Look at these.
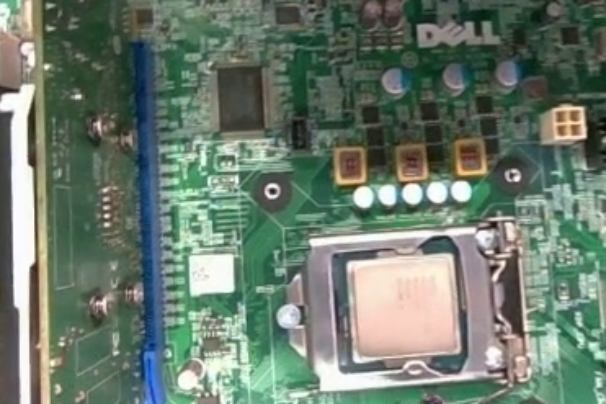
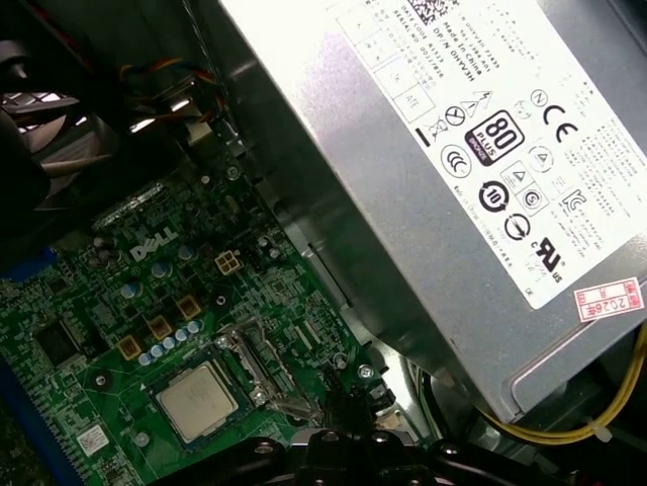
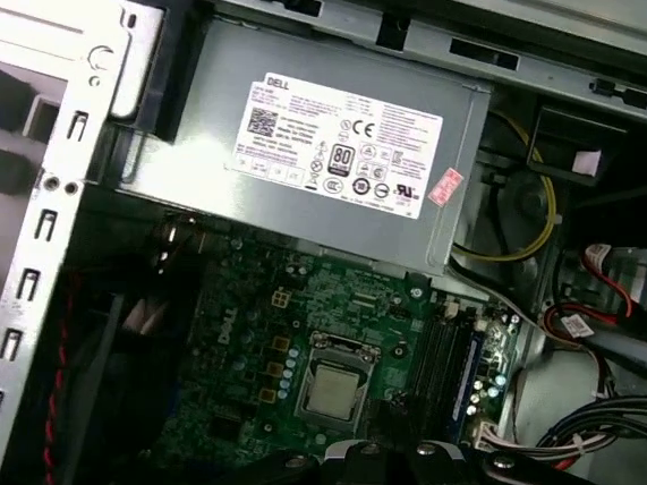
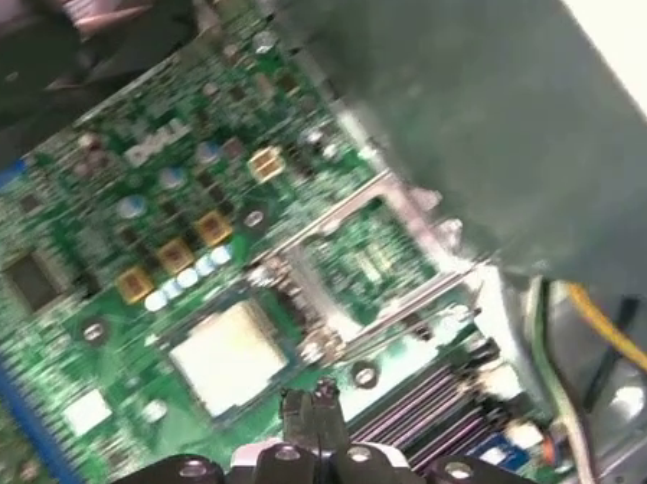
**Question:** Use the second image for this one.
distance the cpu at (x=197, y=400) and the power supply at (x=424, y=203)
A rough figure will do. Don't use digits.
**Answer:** one hundred sixty-nine millimetres

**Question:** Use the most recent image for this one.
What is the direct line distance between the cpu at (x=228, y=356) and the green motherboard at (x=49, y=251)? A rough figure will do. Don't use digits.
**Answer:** eighty millimetres

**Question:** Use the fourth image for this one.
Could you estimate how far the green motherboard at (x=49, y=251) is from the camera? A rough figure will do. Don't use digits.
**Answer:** two hundred nineteen millimetres

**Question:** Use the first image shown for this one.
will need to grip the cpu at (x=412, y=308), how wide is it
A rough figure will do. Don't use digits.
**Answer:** thirty-one millimetres

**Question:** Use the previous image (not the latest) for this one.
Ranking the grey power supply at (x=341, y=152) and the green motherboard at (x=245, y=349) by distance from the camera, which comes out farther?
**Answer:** the green motherboard

